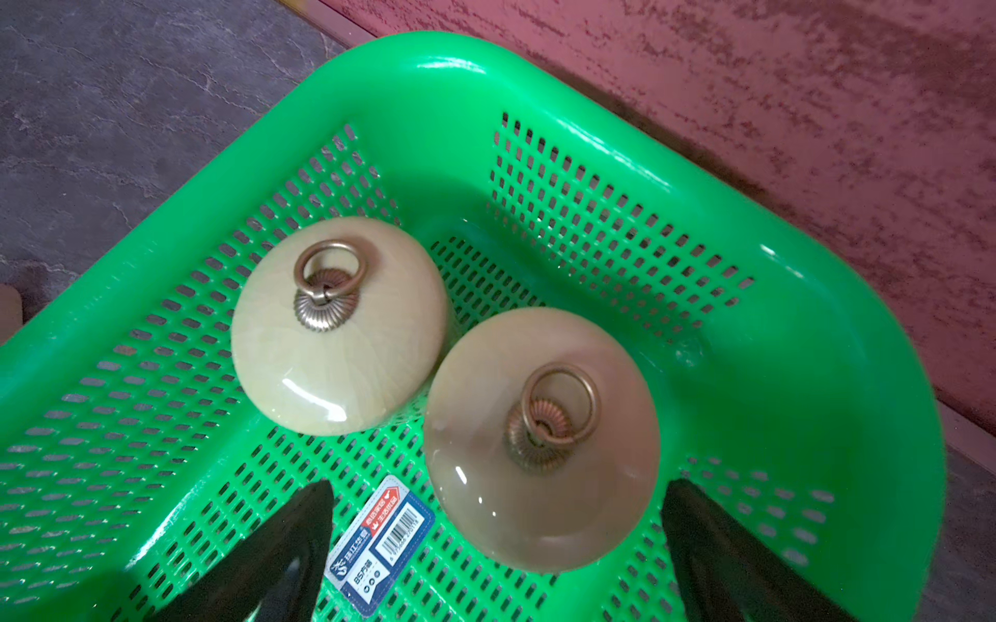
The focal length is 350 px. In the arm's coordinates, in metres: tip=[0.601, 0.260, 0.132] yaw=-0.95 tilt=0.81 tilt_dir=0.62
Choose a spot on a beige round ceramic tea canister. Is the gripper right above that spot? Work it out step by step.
Beige round ceramic tea canister: pixel (340, 318)
Going straight down, the gripper lands at: (493, 497)
Offset right in the picture ≈ -0.055 m
Offset up in the picture ≈ 0.053 m
Picture right, in the arm's axes = (cos(yaw), sin(yaw)) = (cos(-0.95), sin(-0.95)) = (0.582, -0.813)
Picture up, in the arm's axes = (-sin(yaw), cos(yaw)) = (0.813, 0.582)
Move = offset right * picture right + offset up * picture up = -0.055 * (0.582, -0.813) + 0.053 * (0.813, 0.582) = (0.011, 0.076) m
Goal = tip + move = (0.601, 0.260) + (0.011, 0.076) = (0.612, 0.336) m
Length of the move = sqrt(0.011^2 + 0.076^2) = 0.077 m
Lined up (within 0.02 m)? 0.077 >= 0.02, so no
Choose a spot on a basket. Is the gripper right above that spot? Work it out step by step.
Basket: pixel (427, 135)
Going straight down, the gripper lands at: (493, 497)
Offset right in the picture ≈ -0.036 m
Offset up in the picture ≈ 0.158 m
Picture right, in the arm's axes = (cos(yaw), sin(yaw)) = (cos(-0.95), sin(-0.95)) = (0.582, -0.813)
Picture up, in the arm's axes = (-sin(yaw), cos(yaw)) = (0.813, 0.582)
Move = offset right * picture right + offset up * picture up = -0.036 * (0.582, -0.813) + 0.158 * (0.813, 0.582) = (0.108, 0.121) m
Goal = tip + move = (0.601, 0.260) + (0.108, 0.121) = (0.709, 0.381) m
Length of the move = sqrt(0.108^2 + 0.121^2) = 0.162 m
Lined up (within 0.02 m)? 0.162 >= 0.02, so no
